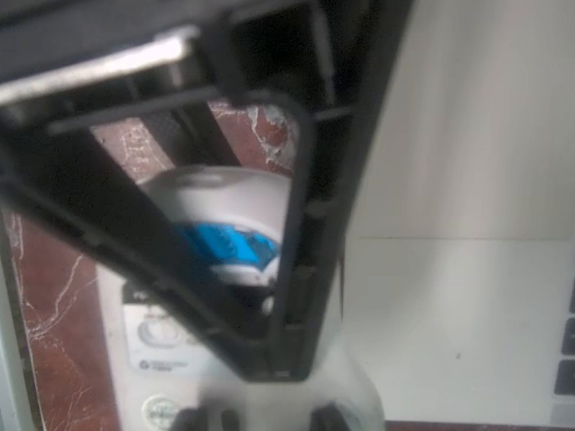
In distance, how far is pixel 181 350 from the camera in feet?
0.324

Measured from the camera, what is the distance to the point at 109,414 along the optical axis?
8.96 inches

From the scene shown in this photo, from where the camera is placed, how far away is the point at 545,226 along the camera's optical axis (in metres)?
0.181

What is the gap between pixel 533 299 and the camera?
0.628 feet

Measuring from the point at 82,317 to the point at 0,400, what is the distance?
0.233 ft

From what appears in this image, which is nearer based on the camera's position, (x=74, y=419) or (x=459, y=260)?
(x=459, y=260)

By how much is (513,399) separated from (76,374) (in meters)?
0.210

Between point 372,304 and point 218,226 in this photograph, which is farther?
point 372,304

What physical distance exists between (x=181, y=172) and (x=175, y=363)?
0.135ft

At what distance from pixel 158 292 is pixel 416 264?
0.135 metres

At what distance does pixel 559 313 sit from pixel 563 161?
0.061 metres

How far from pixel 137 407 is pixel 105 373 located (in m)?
0.130

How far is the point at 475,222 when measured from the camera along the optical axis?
7.14 inches

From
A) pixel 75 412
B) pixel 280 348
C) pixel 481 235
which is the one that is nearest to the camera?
pixel 280 348

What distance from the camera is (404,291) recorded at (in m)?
0.191

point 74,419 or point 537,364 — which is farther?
point 74,419

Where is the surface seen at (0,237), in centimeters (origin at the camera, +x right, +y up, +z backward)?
(-13.7, -0.9, -19.7)

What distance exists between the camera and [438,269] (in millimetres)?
188

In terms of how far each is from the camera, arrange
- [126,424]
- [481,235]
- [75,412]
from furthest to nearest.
1. [75,412]
2. [481,235]
3. [126,424]

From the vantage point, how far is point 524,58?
0.161 meters

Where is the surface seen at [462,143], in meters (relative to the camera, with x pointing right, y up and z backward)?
(0.067, 0.027, -0.171)

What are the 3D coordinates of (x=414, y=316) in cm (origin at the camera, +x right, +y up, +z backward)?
(5.4, -4.0, -19.5)

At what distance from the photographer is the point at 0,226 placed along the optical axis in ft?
0.640
